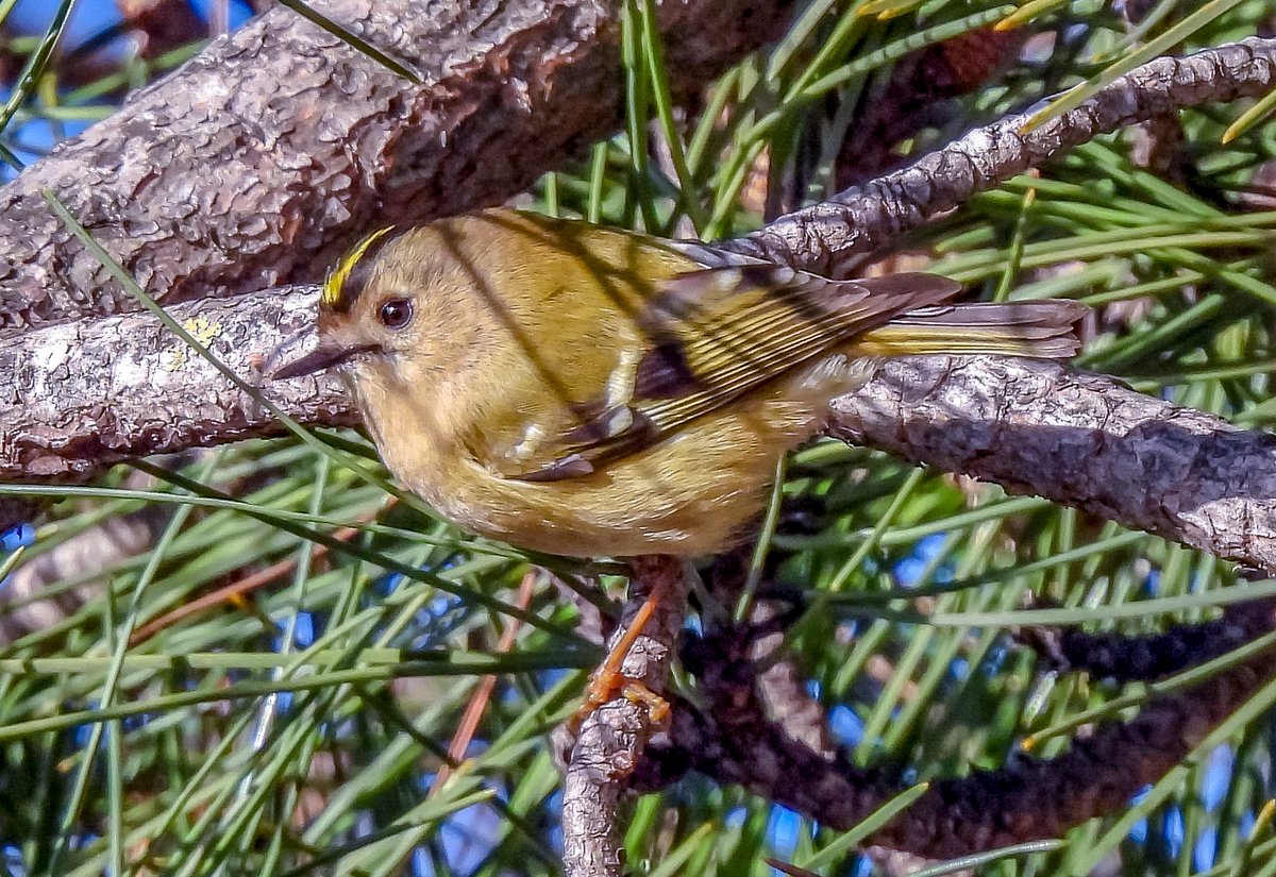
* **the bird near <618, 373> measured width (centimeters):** 3.5
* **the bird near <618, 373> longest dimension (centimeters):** 8.6
